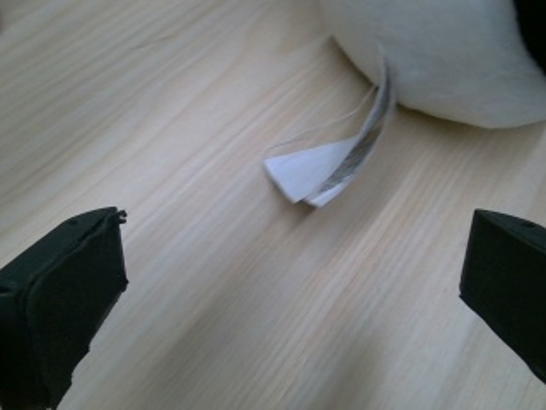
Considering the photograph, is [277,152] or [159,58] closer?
[277,152]

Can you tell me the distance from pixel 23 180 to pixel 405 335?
0.16 meters

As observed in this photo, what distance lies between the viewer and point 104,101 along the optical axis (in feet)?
0.55

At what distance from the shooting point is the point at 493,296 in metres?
0.09

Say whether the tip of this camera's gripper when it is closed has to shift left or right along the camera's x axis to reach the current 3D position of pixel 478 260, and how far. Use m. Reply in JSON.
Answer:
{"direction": "right", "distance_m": 0.044}

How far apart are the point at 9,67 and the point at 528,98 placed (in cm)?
22.4

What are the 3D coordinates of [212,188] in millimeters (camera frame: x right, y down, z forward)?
(-25, -7, 149)

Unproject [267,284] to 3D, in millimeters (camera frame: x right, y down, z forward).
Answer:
(-2, 28, 133)

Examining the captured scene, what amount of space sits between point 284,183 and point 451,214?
7.0 cm

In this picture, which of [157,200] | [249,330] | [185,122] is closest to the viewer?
[249,330]

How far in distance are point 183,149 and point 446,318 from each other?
0.12 meters

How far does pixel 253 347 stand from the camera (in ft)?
0.40

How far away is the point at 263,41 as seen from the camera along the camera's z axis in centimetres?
19.7

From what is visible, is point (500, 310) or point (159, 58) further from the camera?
point (159, 58)

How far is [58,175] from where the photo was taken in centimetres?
14.6

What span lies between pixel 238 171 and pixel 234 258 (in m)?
0.04

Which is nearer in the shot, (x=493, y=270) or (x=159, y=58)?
(x=493, y=270)

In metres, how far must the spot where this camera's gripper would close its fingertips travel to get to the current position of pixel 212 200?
0.04

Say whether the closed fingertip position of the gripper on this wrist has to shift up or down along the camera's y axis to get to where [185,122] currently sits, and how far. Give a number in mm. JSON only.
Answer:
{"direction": "up", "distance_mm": 45}

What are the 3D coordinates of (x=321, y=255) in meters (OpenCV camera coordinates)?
(0.018, 0.019, 0.140)

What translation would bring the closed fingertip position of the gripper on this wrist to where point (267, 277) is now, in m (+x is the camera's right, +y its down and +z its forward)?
(-0.008, 0.019, 0.020)

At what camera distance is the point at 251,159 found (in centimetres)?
15.9

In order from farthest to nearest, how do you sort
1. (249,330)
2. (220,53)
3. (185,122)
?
1. (220,53)
2. (185,122)
3. (249,330)

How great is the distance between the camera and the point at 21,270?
6.2 cm

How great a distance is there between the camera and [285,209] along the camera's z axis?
0.15 meters

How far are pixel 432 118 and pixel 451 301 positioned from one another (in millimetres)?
90

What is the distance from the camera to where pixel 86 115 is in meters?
0.16
